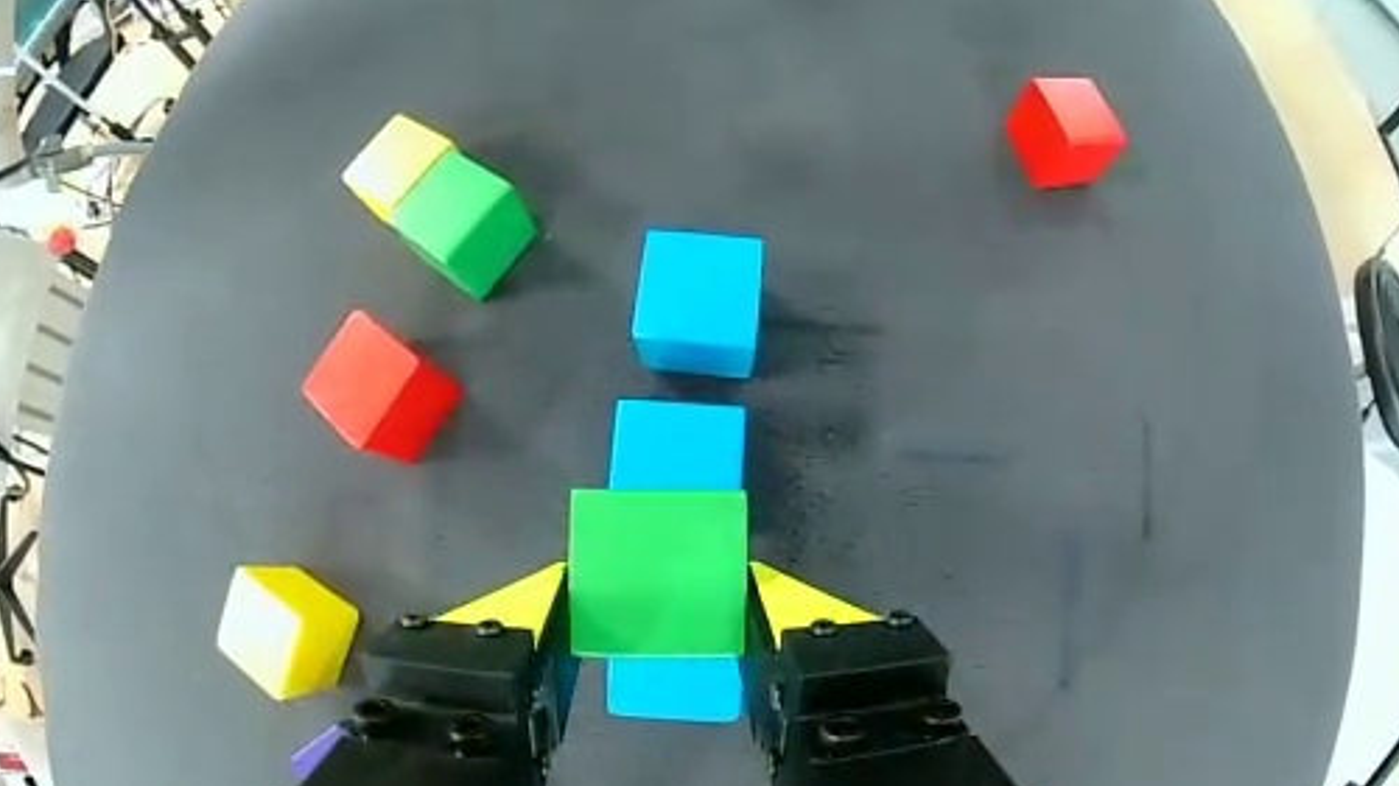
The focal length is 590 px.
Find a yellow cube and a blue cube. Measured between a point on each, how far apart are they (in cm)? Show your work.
Yellow cube: pixel (283, 627), depth ≈ 12.3 cm
Blue cube: pixel (695, 323), depth ≈ 14.2 cm
Offset across the image ≈ 13.8 cm
Depth offset = 14.2 − 12.3 = 1.9 cm
Straight-line distance = √(offset across the image² + depth offset²) = √(13.8² + 1.9²) = 13.9 cm
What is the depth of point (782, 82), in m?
0.200
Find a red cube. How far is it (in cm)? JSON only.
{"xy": [376, 390], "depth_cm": 14.3}
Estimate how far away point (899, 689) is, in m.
0.067
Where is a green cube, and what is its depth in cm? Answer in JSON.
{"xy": [656, 558], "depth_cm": 9.2}
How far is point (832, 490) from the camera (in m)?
0.156
